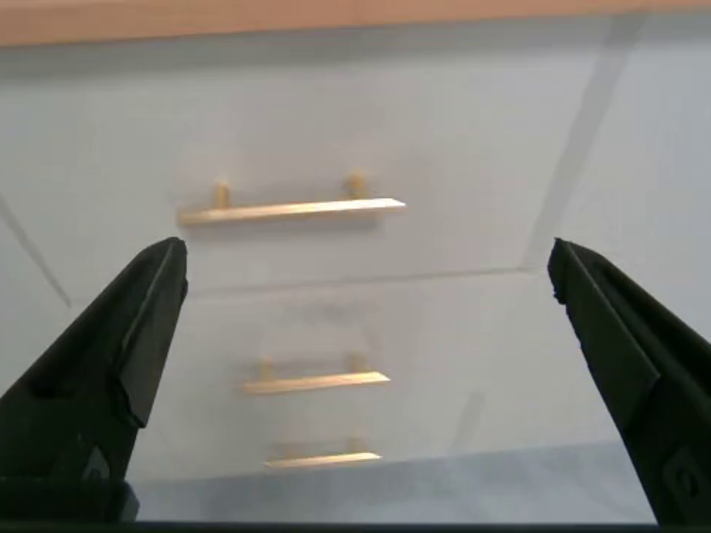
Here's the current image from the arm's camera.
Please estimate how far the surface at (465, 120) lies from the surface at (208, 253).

They're about 0.201 metres apart.

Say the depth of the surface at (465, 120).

It's 0.296 metres away.

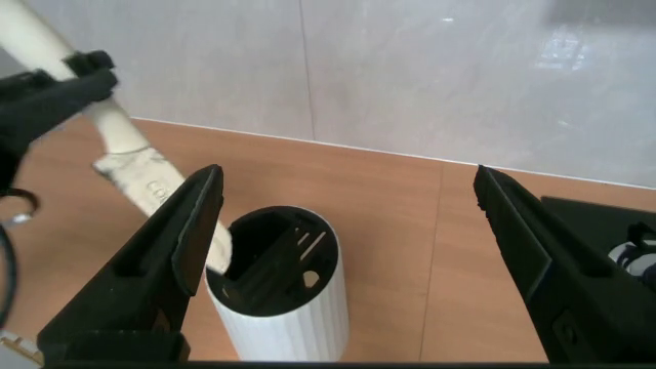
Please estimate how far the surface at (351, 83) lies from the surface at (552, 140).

They're about 0.404 metres apart.

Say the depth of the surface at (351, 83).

It's 0.687 metres away.

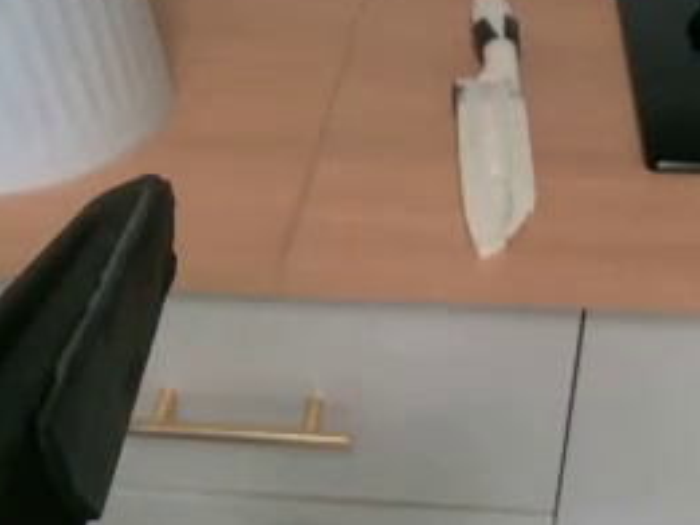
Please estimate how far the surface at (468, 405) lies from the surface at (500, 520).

They're about 0.137 metres apart.

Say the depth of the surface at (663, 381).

It's 0.458 metres away.

